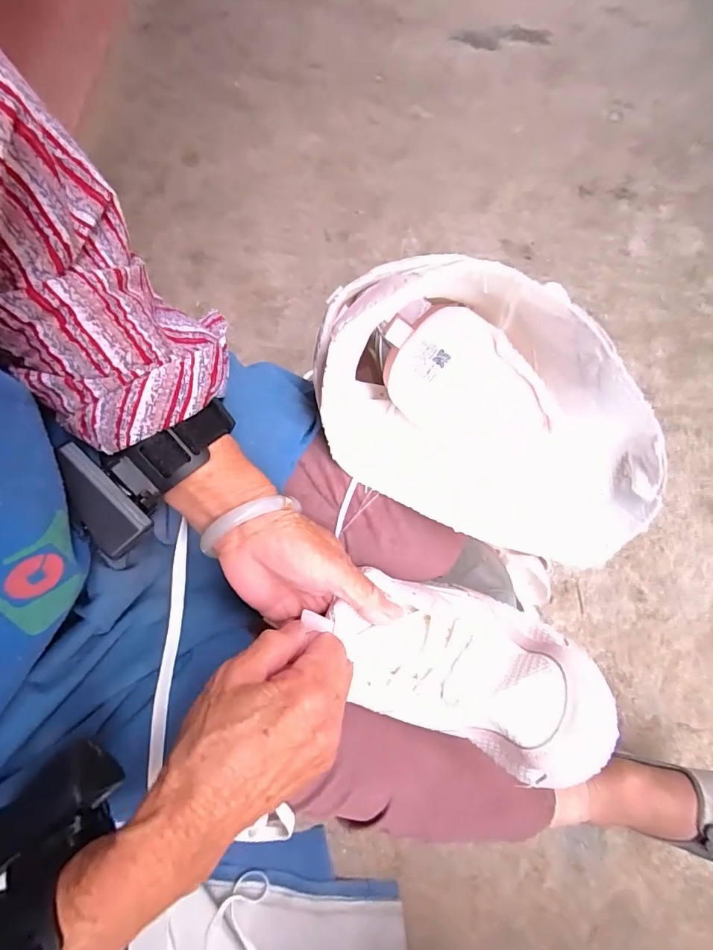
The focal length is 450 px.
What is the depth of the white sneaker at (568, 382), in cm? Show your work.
Opposite edges: (320, 415), (656, 418)
Real size across the view ≈ 21.8 cm
Size in pixels = √((656 - 320)² + (418 - 415)²) = 336 px
Distance = focal length × real size / size in pixels = 450 × 21.8 / 336 = 29.2 cm
